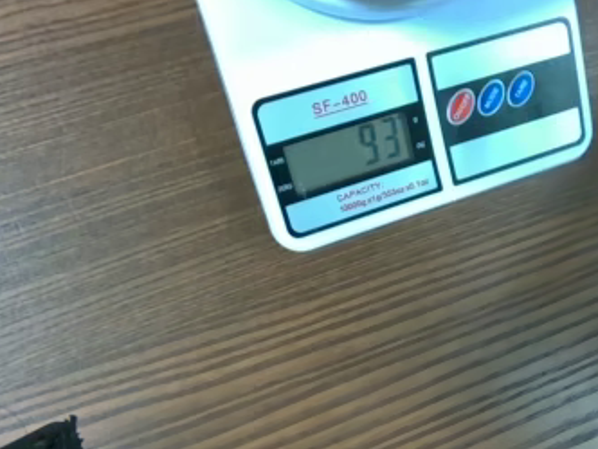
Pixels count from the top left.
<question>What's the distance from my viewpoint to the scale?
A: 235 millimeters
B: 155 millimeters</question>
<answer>A</answer>
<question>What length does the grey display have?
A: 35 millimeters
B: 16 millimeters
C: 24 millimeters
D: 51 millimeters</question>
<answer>D</answer>
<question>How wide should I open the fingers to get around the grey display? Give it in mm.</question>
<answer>20 millimeters</answer>
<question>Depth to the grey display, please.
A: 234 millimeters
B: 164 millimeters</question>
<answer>A</answer>
